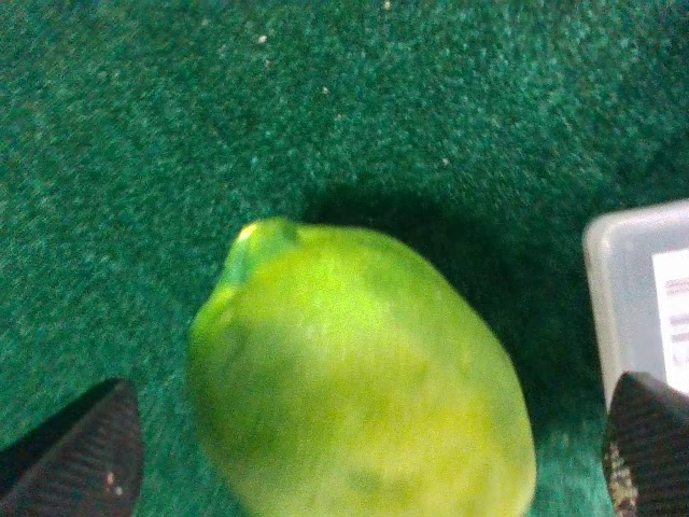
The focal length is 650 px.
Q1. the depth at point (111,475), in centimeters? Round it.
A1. 11 centimeters

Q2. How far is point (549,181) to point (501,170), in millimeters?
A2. 12 millimeters

